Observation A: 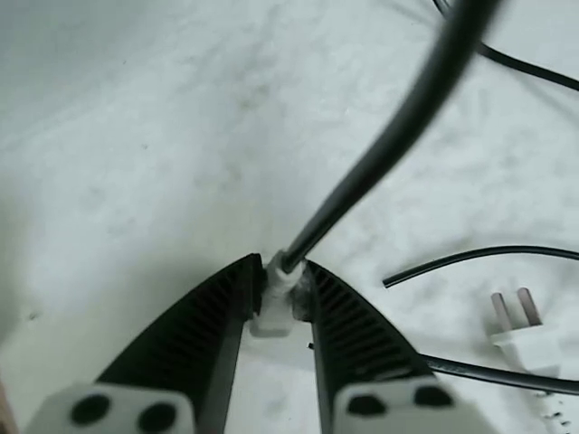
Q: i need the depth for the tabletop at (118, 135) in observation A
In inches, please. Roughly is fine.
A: Approximately 8 inches.
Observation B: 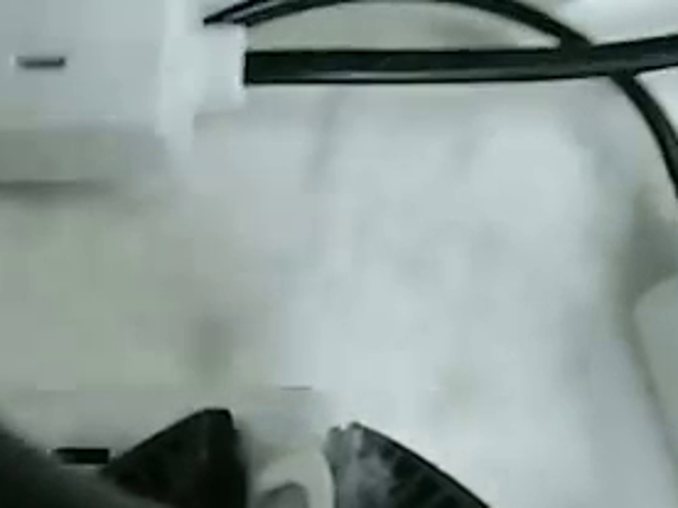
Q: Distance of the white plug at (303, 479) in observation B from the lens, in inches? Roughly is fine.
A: That's 5 inches.
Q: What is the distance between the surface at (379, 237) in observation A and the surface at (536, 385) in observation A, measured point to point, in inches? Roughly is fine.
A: Best guess: 3 inches.
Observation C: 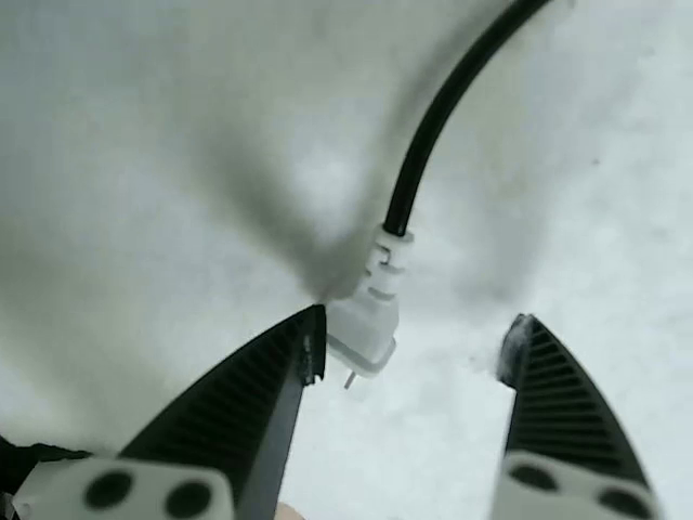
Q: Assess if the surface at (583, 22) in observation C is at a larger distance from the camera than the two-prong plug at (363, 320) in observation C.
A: No
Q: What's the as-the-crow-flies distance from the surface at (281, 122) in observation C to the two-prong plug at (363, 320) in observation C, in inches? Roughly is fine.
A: Best guess: 2 inches.
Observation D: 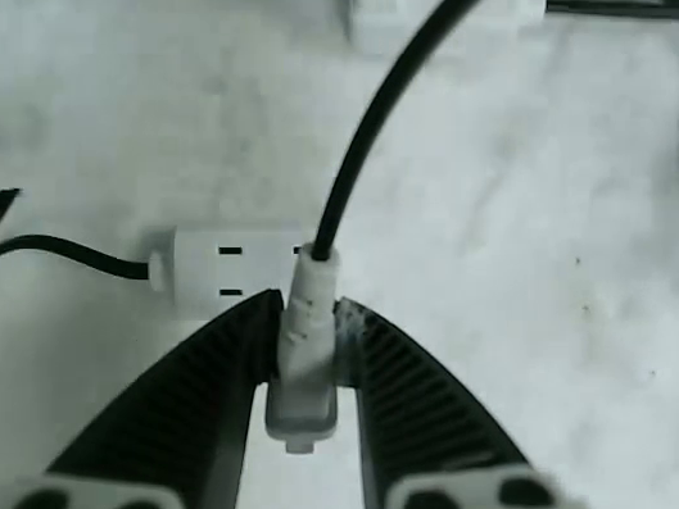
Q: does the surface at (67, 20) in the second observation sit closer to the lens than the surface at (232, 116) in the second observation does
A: Yes
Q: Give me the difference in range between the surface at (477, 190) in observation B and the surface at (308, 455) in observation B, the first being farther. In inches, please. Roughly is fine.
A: It's 2 inches farther away.
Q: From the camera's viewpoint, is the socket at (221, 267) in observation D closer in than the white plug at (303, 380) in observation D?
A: No
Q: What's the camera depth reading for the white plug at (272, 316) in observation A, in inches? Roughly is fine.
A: Roughly 5 inches.
